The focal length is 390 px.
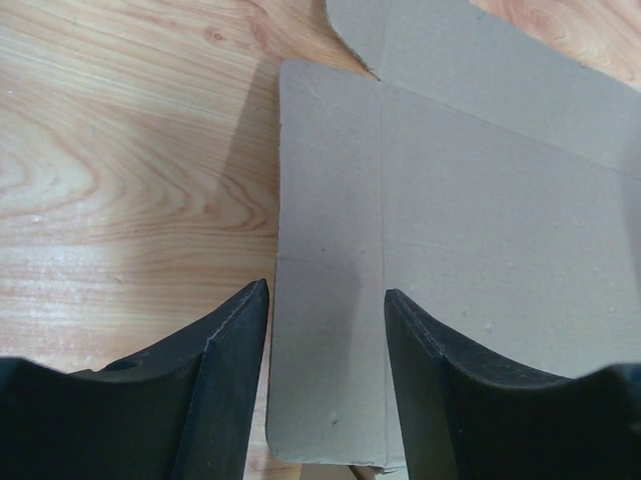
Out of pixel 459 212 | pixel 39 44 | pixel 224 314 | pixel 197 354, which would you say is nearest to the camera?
pixel 197 354

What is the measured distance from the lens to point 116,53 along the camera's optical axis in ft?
0.495

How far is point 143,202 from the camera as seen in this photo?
16.1 centimetres

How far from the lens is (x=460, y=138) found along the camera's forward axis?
0.727ft

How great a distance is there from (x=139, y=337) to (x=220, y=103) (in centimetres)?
10.7

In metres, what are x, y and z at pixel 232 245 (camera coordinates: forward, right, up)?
(0.179, -0.043, -0.001)

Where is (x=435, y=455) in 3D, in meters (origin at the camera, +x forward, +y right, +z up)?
(0.078, 0.022, -0.042)

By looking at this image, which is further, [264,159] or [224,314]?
[264,159]

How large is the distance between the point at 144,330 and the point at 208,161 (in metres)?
0.078

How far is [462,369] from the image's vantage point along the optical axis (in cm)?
7.1

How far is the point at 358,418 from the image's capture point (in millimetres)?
160

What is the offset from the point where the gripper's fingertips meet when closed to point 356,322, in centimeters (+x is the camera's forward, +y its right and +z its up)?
(2.6, 1.4, -1.7)

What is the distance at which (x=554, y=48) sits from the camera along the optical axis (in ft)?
0.838

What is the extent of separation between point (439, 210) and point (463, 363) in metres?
0.143

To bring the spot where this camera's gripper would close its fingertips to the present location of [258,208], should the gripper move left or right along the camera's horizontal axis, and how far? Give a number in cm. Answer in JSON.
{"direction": "left", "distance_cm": 3.1}

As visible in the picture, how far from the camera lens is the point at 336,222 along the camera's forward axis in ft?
0.597

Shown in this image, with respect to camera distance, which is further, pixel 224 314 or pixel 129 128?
pixel 129 128

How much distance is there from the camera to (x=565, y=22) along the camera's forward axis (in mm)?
257

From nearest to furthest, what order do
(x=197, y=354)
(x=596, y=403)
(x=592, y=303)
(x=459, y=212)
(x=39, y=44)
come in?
(x=596, y=403) < (x=197, y=354) < (x=39, y=44) < (x=459, y=212) < (x=592, y=303)

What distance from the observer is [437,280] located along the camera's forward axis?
202mm

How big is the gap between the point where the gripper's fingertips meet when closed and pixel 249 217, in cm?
5.6

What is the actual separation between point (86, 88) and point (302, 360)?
0.444 ft

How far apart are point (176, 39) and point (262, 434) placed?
18.6 cm

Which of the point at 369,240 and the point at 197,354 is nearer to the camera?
the point at 197,354

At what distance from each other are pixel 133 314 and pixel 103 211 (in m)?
0.044

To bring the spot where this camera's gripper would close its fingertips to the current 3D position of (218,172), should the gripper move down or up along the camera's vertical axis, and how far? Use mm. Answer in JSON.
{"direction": "up", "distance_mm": 50}

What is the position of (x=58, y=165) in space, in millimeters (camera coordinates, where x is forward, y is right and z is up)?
(147, -102, 30)
